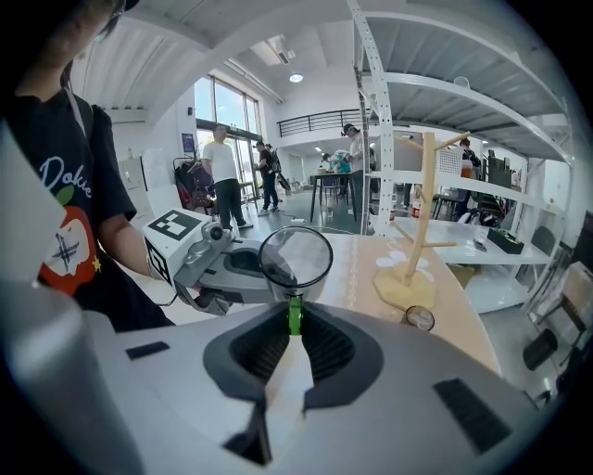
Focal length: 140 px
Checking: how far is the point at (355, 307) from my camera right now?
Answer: 26.7 cm
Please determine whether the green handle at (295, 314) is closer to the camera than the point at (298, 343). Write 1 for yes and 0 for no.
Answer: 1
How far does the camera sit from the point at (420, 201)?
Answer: 78.9 cm
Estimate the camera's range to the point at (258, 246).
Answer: 18.3 cm
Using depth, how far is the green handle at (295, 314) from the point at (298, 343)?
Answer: 17.3 cm
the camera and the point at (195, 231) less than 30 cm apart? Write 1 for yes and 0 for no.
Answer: 1
